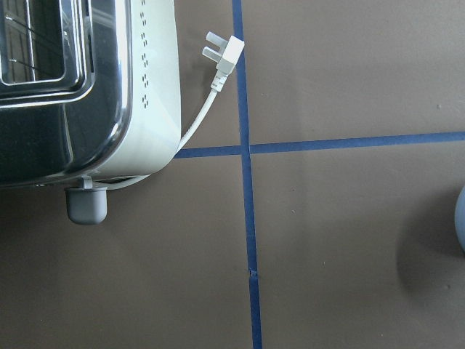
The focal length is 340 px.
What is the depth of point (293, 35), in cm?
36.2
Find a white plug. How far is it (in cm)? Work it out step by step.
Position in the image: (227, 56)
Edge pixels: (203, 53), (234, 67)
Span in pixels = √((234 - 203)² + (67 - 53)²) = 34 px
Real span ≈ 3.5 cm
Distance = focal length × real span / span in pixels = 340 × 3.5 / 34 = 35.0 cm
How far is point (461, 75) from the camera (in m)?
0.357
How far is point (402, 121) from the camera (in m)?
0.360
